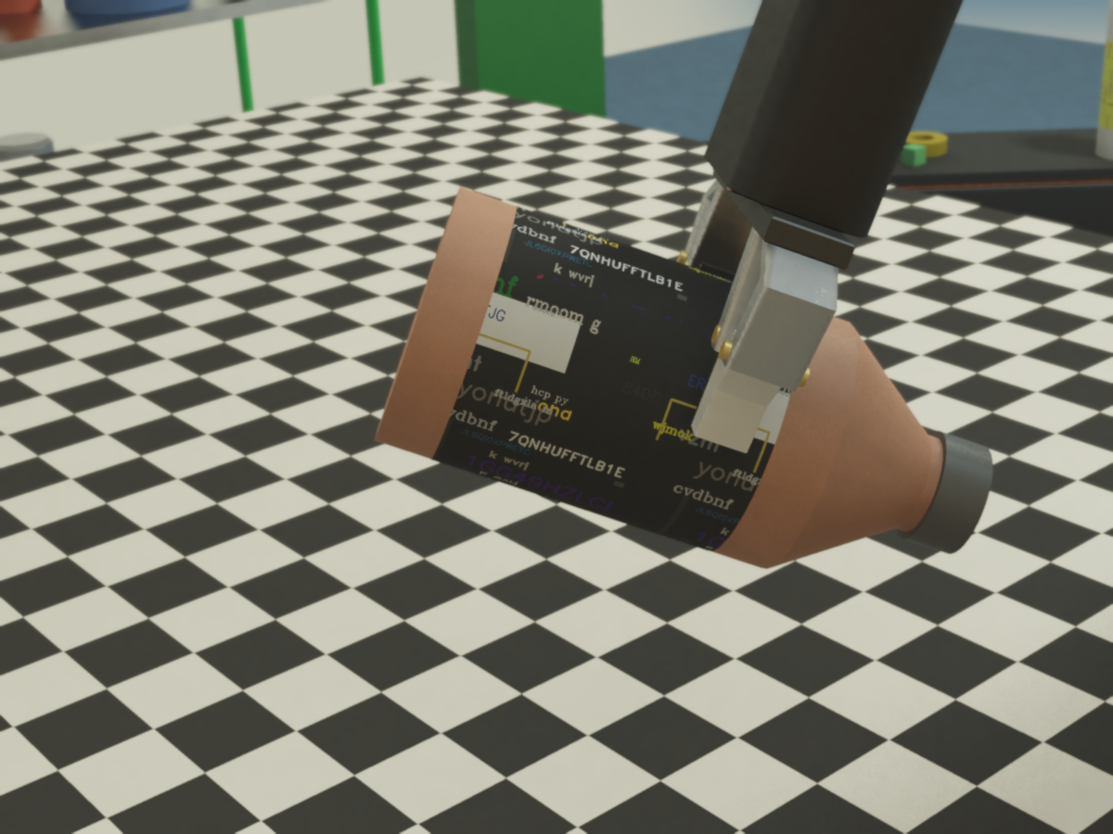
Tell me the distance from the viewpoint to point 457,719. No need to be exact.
51 cm.
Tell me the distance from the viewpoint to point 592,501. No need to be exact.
42 cm.
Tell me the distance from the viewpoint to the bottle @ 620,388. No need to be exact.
40 cm.
